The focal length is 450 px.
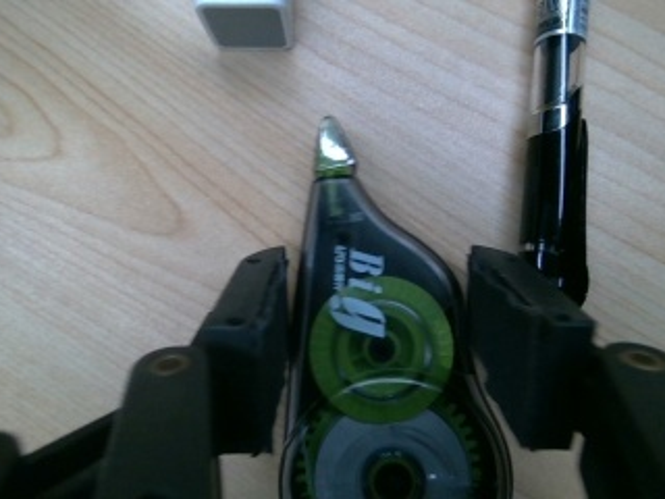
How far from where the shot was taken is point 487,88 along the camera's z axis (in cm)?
11.5

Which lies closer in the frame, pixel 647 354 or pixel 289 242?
pixel 647 354

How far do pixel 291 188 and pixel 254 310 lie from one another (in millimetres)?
48

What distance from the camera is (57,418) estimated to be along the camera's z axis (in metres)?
0.110

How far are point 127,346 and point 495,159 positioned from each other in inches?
4.03

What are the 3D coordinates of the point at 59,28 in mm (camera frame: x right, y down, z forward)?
(-70, -57, 117)

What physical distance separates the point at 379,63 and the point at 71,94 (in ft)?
0.258

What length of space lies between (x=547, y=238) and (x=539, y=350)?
4.7 centimetres

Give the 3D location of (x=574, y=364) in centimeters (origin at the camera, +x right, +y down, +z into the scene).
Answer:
(3.6, 1.7, 6.6)

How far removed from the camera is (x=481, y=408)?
3.17 inches

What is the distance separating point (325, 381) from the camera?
8.2 cm

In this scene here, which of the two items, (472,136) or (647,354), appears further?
(472,136)

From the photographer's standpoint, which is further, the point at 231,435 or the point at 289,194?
the point at 289,194

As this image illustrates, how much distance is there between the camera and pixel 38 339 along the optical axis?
111 millimetres

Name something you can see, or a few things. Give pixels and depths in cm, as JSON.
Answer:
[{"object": "black pen", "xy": [553, 136], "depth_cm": 10.6}, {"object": "white block", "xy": [246, 23], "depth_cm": 10.3}, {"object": "dark correction tape dispenser", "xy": [373, 344], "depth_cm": 8.2}]

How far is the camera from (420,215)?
0.369ft

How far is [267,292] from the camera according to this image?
7.8cm

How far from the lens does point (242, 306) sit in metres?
0.073
